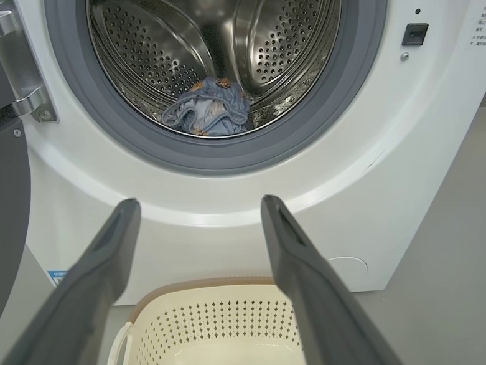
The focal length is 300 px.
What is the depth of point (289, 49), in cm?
60.6
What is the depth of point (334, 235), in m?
0.422
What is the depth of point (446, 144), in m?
0.337
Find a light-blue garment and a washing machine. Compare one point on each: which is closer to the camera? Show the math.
Light-blue garment: at (208, 113), depth ≈ 46.1 cm
Washing machine: at (12, 48), depth ≈ 26.6 cm
Comparison: 26.6 < 46.1
Closer: washing machine
